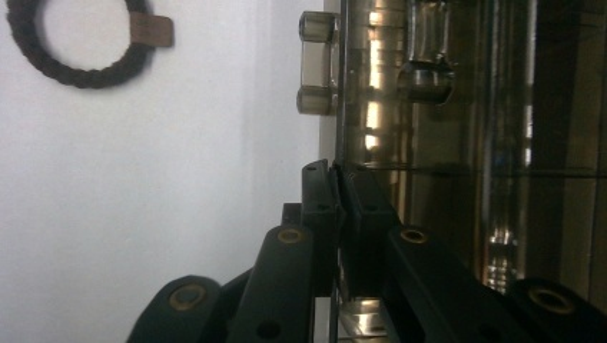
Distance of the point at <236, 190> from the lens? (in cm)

Roughly 15.7 centimeters

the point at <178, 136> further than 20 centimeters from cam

No

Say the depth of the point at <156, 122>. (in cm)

Roughly 15.0 centimeters

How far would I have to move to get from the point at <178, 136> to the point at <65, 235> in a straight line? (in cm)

Roughly 7.1 centimeters

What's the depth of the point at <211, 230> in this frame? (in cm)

Roughly 15.6 centimeters

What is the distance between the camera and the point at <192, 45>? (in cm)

Roughly 15.1 centimeters

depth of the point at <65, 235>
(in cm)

Roughly 14.7 centimeters

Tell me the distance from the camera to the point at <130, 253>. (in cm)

Roughly 15.2 centimeters

